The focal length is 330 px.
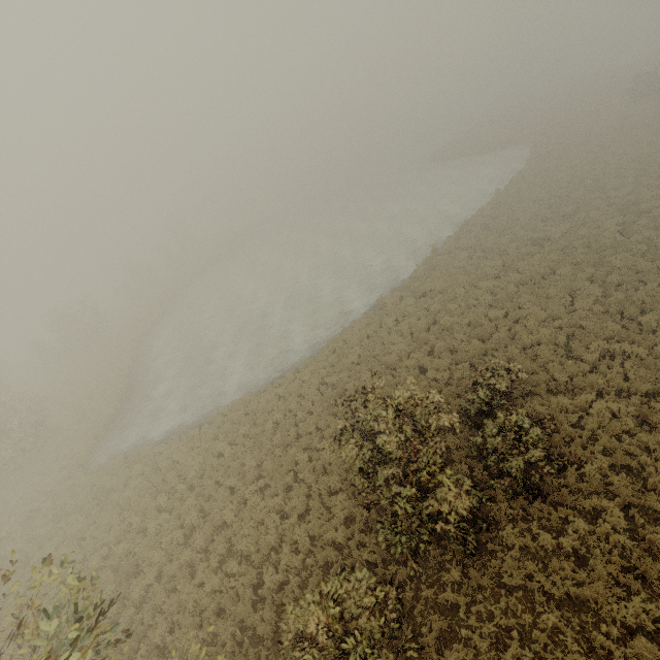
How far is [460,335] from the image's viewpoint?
16188 mm

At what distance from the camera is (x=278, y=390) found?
18.0 meters

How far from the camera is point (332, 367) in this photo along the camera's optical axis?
1825 centimetres

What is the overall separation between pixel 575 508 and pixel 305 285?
84.7ft

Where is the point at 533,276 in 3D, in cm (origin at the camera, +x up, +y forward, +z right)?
(295, 1834, 1132)

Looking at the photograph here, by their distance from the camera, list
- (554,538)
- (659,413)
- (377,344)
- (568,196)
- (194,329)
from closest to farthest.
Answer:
(554,538)
(659,413)
(377,344)
(568,196)
(194,329)

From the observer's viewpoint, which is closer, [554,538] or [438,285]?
[554,538]

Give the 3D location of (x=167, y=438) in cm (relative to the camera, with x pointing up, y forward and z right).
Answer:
(-637, 1931, -951)

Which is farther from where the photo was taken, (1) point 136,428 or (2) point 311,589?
(1) point 136,428

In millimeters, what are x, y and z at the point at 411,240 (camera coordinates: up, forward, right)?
(8215, 30391, 7550)

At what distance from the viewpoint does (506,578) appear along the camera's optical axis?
8.46 metres

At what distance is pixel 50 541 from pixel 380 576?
631 inches

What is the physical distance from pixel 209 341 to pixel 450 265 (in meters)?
20.4

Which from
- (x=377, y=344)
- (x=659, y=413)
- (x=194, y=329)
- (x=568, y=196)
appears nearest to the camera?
(x=659, y=413)

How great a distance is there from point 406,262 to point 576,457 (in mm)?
19257

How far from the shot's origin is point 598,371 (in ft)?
39.9

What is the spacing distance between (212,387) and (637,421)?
21445 mm

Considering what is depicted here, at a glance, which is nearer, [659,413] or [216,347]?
[659,413]

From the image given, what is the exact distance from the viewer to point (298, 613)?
7199 millimetres

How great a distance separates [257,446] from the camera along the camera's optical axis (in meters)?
15.3
